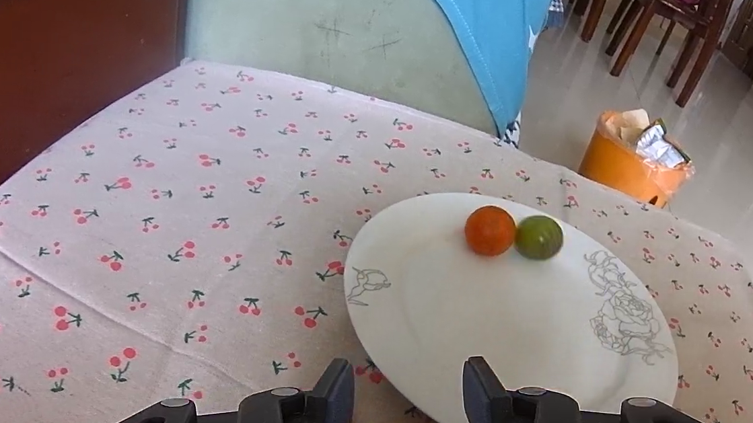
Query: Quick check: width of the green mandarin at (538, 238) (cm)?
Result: 3.3 centimeters.
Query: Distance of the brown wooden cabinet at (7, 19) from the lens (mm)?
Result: 210 millimeters.
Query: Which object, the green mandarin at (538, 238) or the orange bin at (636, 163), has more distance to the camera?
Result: The orange bin.
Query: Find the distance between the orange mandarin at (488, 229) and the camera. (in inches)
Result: 12.4 inches.
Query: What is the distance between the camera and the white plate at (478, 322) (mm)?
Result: 277 millimeters.
